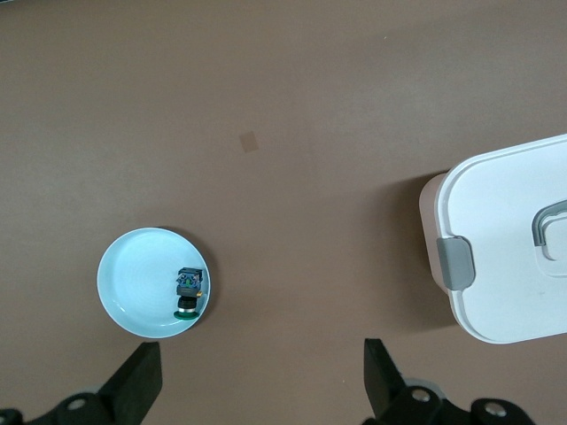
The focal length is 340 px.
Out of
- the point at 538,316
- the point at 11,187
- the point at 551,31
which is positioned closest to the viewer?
the point at 538,316

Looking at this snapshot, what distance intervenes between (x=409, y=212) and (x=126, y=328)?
1.640 feet

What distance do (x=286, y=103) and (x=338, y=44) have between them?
0.12 m

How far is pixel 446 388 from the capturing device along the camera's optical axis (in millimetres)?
585

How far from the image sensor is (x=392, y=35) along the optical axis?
1.716ft

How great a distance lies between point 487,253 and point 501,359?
0.965 feet

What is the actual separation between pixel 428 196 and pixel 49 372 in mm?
684

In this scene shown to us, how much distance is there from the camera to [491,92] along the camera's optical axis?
53.0cm

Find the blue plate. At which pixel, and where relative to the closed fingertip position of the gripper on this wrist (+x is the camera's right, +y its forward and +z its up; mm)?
(133, 283), offset (-244, 405, -50)

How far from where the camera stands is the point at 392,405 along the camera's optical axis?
10.1 centimetres

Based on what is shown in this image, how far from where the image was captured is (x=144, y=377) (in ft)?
0.43

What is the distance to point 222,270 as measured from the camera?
0.57 meters

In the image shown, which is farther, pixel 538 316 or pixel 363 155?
pixel 363 155

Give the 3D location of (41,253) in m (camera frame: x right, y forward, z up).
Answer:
(-0.409, 0.568, -0.062)

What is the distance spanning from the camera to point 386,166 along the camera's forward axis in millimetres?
545

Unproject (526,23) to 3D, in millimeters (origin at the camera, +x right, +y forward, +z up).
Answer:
(366, 519, 294)

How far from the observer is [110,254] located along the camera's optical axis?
21.83 inches

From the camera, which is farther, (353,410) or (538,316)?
(353,410)
